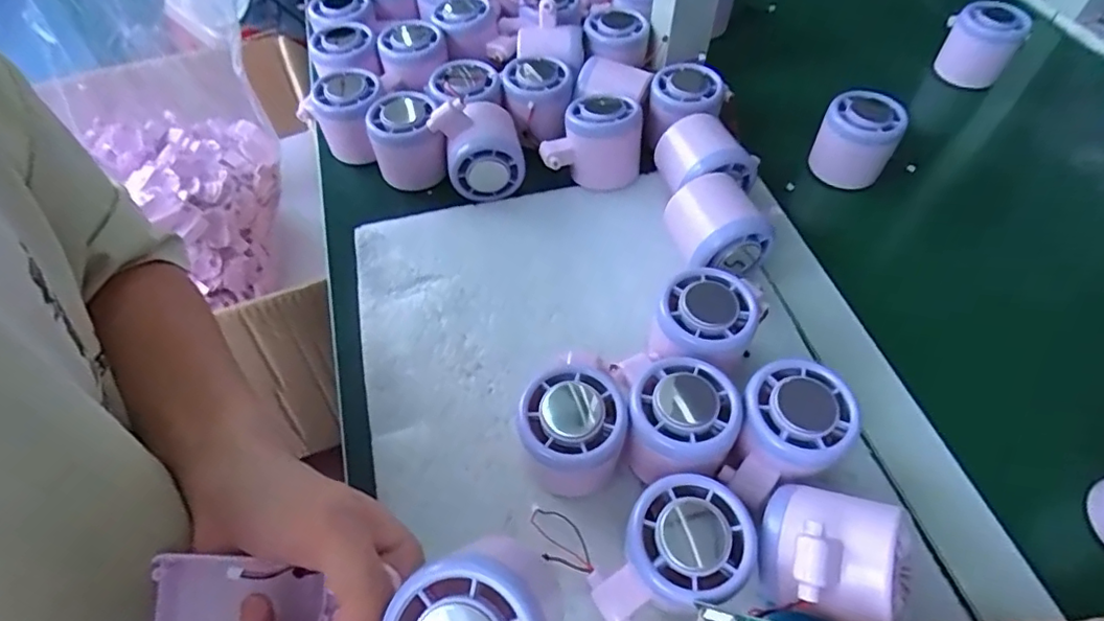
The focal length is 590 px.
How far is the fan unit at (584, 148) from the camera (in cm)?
45.3
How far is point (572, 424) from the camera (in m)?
0.29
